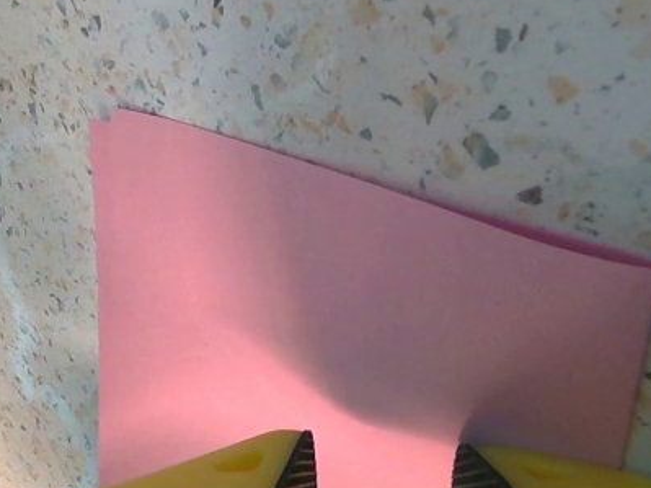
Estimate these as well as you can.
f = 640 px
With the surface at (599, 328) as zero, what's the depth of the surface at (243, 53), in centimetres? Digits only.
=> 2.1
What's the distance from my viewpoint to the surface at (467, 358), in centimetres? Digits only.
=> 8.3
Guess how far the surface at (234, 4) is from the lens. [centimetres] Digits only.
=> 8.9
